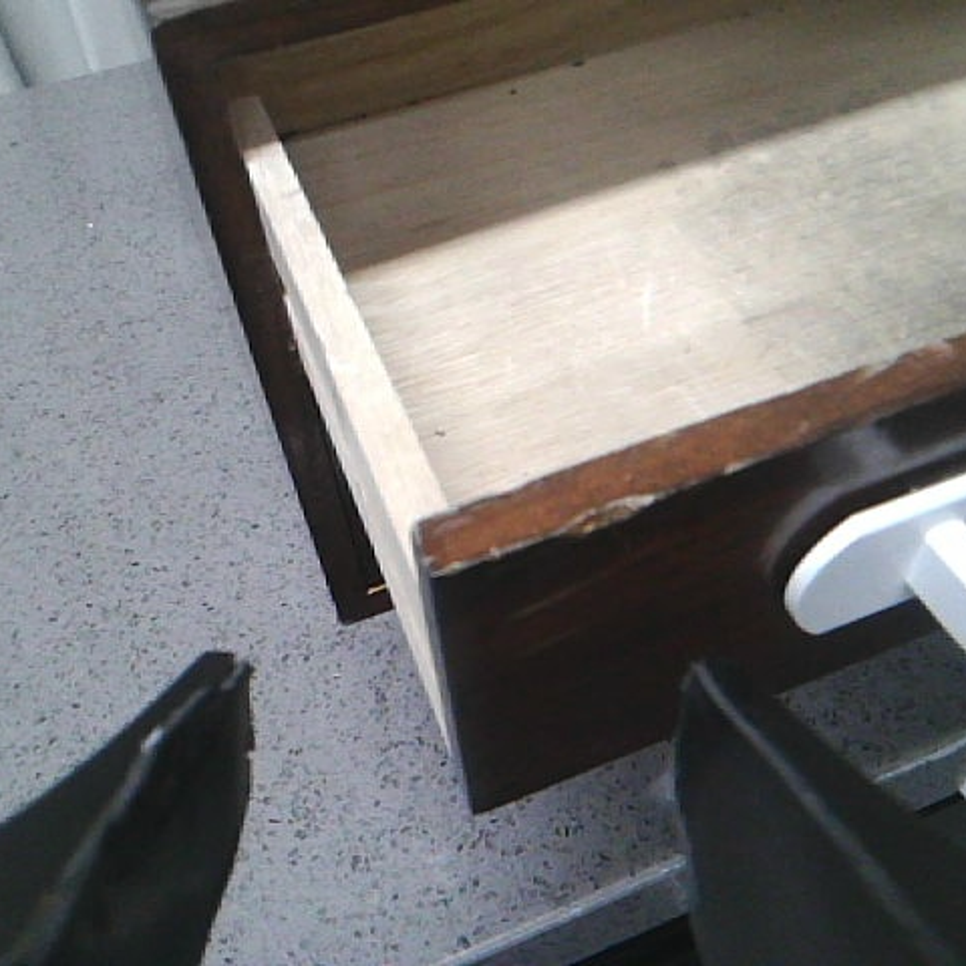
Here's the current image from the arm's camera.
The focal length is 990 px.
> What lateral offset do the fingertips have to make up to be aligned with the drawer at (626,290)?
Right: 4.6 cm.
> fingertips to the drawer at (626,290), forward component along the tool axis only?
16.2 cm.
